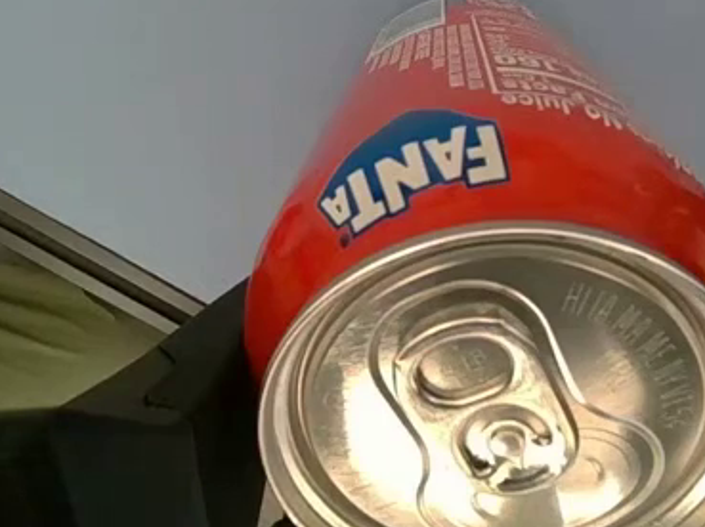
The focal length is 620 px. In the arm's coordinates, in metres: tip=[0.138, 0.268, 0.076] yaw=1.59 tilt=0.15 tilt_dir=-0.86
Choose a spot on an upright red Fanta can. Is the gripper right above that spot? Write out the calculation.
Upright red Fanta can: at (501, 319)
Where the gripper would land: (484, 311)
Offset right in the image ≈ 0.002 m
Offset up in the image ≈ 0.025 m
Image right, in the arm's axes = (cos(yaw), sin(yaw)) = (cos(1.59), sin(1.59)) = (-0.019, 1.000)
Image up, in the arm's axes = (-sin(yaw), cos(yaw)) = (-1.000, -0.019)
Move = offset right * image right + offset up * image up = 0.002 * (-0.019, 1.000) + 0.025 * (-1.000, -0.019) = (-0.025, 0.002) m
New position = tip + move = (0.138, 0.268) + (-0.025, 0.002) = (0.113, 0.270) m
Length of the move = sqrt((-0.025)^2 + 0.002^2) = 0.025 m
Lined up (within 0.02 m)? 0.025 >= 0.02, so no
